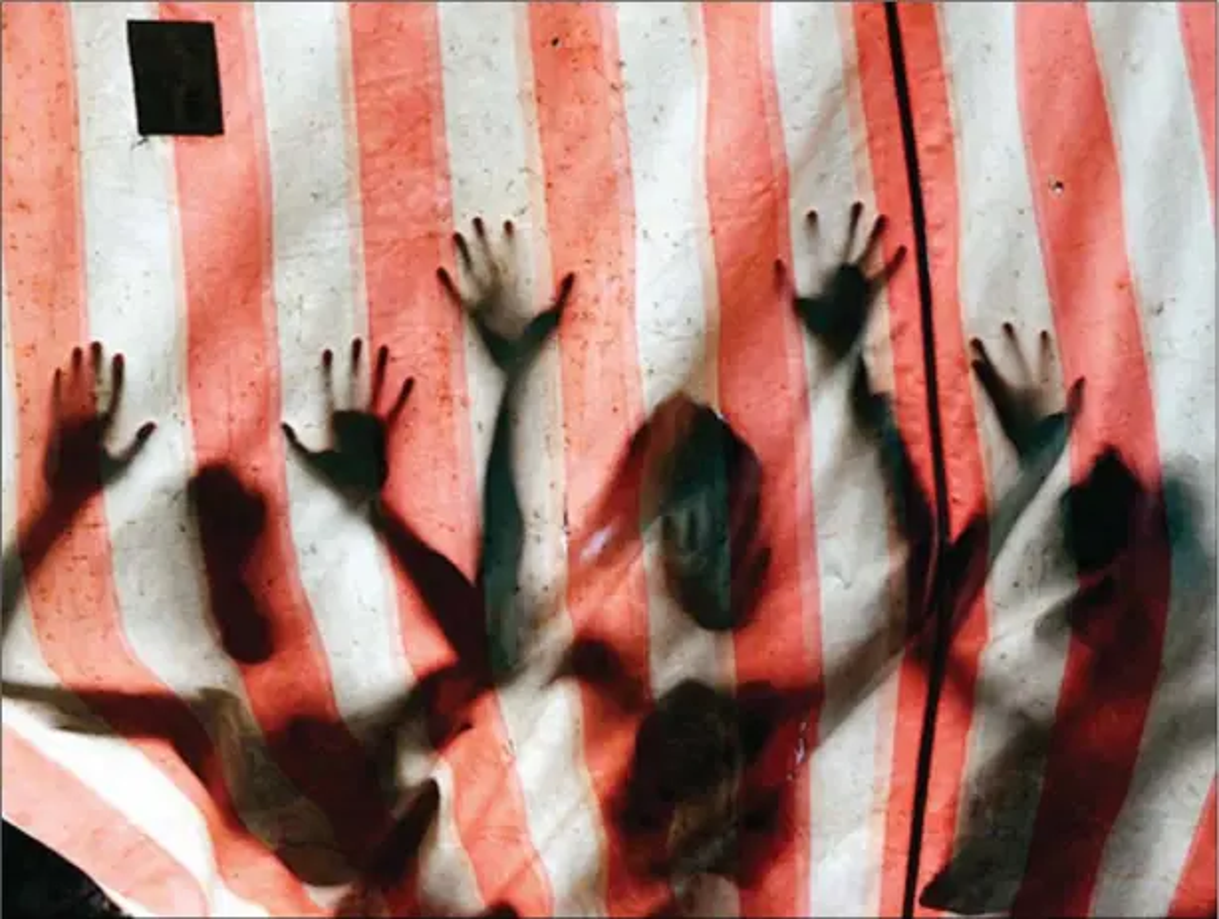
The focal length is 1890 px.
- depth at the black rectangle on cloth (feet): 6
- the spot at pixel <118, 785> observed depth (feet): 7
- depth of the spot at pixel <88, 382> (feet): 6
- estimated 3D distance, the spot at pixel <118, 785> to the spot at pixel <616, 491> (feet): 2
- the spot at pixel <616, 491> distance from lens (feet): 6
